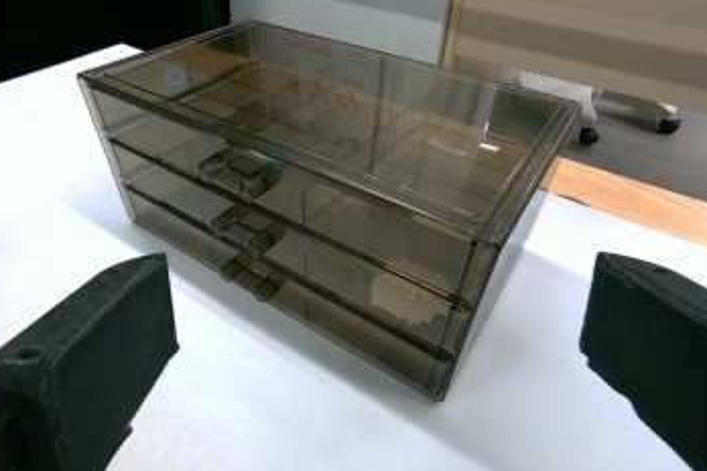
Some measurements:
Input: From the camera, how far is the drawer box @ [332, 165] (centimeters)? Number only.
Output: 17.3
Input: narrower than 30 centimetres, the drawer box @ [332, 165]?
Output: Yes.
